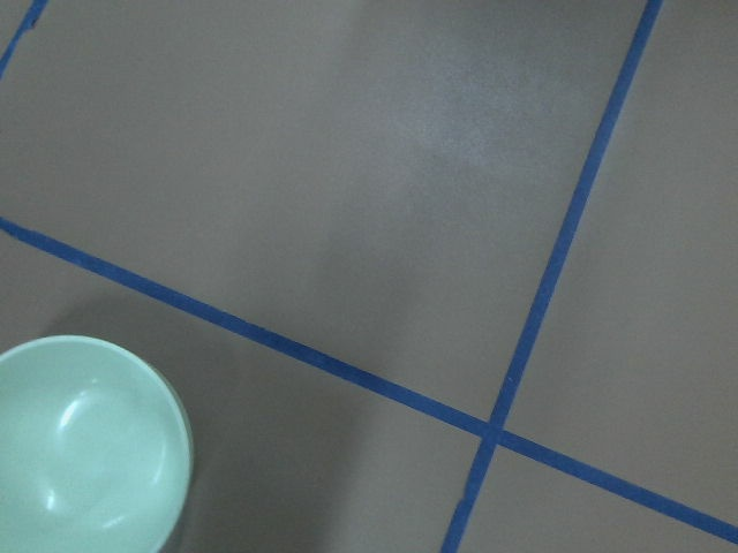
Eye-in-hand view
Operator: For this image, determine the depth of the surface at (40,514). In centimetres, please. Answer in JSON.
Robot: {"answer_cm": 30.5}
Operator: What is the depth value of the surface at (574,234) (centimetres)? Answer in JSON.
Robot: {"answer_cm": 34.8}
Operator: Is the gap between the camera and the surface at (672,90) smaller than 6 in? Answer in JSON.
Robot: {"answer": false}
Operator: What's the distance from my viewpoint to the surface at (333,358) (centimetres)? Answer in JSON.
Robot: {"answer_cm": 33.6}
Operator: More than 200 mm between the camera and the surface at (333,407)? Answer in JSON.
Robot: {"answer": true}
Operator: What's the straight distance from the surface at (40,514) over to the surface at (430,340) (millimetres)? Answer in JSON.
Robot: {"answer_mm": 250}
